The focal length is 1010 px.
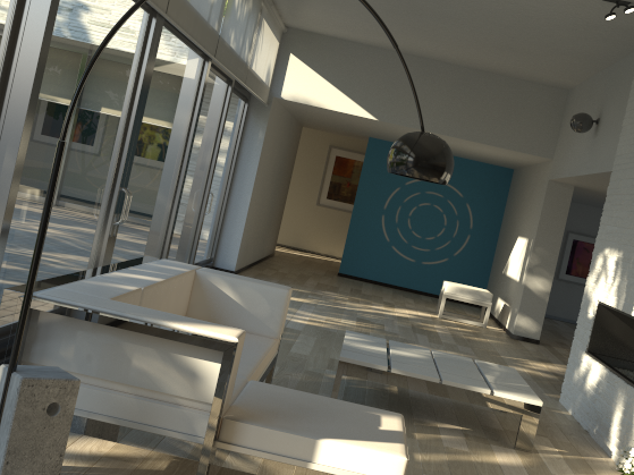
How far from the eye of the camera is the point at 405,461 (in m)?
3.59

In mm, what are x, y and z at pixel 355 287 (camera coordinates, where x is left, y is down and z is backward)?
(-549, 705, -14230)

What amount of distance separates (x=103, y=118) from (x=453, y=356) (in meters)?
2.90

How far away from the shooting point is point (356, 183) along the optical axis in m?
19.3

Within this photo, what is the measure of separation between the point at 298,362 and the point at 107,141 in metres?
2.23

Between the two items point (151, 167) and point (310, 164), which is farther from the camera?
point (310, 164)

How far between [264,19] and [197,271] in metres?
5.36

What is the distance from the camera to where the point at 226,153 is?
37.7 ft

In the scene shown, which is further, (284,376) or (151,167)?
(151,167)

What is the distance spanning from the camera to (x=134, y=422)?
11.9ft

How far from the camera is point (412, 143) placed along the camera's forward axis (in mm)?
4092

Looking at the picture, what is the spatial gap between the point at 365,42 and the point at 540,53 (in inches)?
100.0

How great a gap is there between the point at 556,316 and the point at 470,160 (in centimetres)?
314

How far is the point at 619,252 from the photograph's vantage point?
7121 millimetres

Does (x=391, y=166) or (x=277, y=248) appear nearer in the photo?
(x=391, y=166)

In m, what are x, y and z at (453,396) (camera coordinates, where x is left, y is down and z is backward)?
(-0.80, 0.93, -5.89)

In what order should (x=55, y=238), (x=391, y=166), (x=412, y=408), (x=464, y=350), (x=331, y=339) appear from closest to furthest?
(x=391, y=166) < (x=55, y=238) < (x=412, y=408) < (x=331, y=339) < (x=464, y=350)

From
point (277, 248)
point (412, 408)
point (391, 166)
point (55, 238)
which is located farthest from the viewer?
point (277, 248)

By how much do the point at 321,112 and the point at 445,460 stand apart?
8082 millimetres

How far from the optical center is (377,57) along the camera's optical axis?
11958 millimetres

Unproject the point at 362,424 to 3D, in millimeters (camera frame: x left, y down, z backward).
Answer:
(-179, 734, -3960)

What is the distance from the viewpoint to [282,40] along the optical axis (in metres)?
12.0

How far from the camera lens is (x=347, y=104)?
11999 mm
